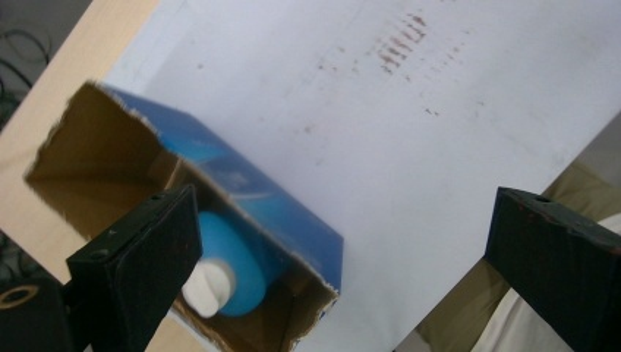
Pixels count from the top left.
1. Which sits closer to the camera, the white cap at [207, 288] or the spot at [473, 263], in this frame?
the white cap at [207, 288]
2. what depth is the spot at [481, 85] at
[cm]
36.5cm
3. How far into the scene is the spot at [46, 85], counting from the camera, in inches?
17.0in
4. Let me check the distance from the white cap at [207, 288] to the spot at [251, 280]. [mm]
38mm
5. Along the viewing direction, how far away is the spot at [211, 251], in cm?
21.7cm
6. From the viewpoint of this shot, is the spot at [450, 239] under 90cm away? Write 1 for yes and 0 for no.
1
